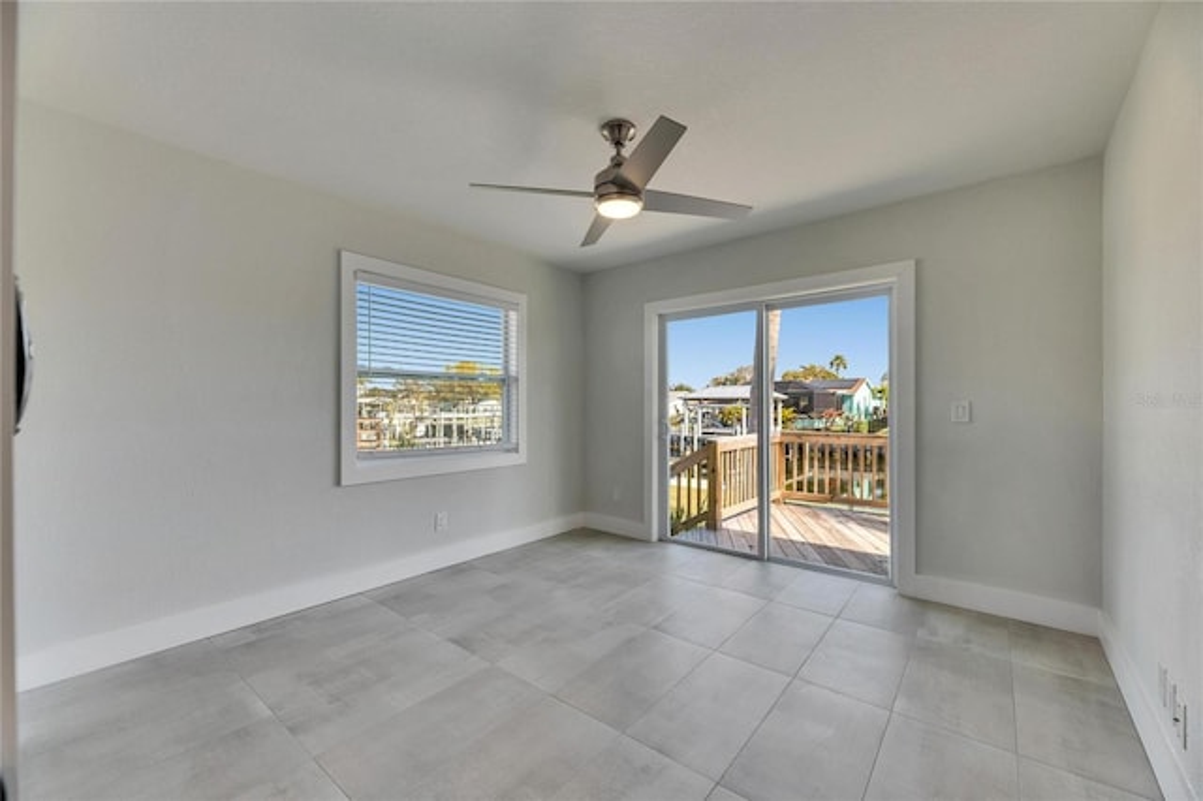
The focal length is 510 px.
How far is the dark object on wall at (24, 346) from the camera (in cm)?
60.4
